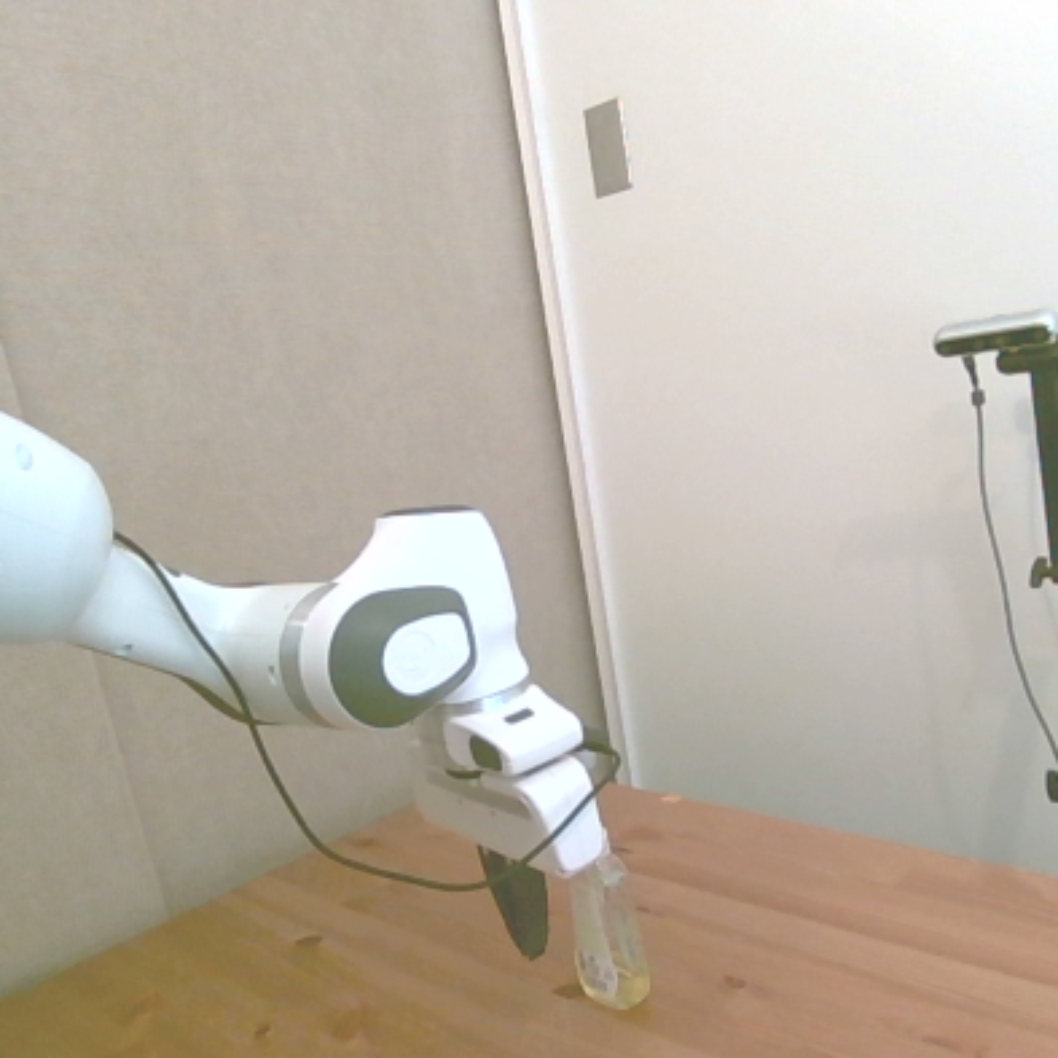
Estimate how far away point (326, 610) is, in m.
0.641
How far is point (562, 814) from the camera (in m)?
0.707
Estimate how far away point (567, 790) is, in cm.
71.1
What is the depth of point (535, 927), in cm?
80.1
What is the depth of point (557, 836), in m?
0.703
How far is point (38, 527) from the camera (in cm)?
47.4
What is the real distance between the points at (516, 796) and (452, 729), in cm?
6.4
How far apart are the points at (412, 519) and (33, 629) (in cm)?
24.7
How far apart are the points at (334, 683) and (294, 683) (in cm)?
3.7
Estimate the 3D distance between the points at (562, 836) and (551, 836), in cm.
0.7
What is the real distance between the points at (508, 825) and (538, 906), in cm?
8.4
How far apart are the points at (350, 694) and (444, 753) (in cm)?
12.0
